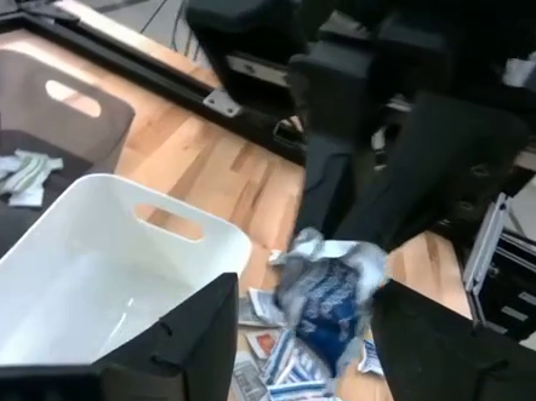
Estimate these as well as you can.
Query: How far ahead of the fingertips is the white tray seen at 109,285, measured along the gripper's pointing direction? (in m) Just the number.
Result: 0.186
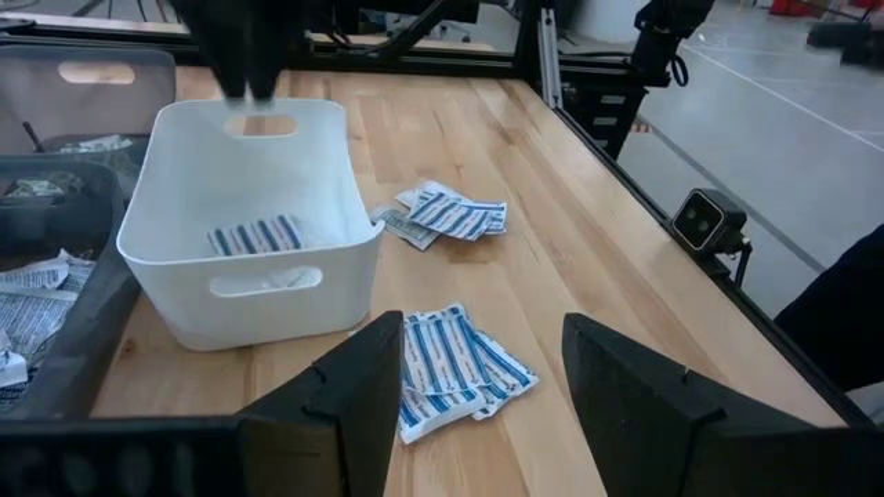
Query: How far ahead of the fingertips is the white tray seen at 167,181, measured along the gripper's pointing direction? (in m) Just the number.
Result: 0.216
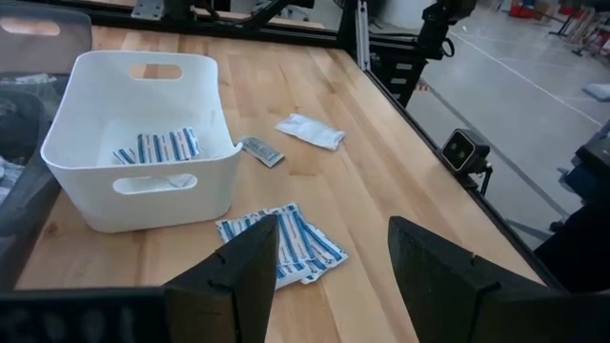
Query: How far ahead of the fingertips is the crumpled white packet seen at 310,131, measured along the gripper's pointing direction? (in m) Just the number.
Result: 0.334
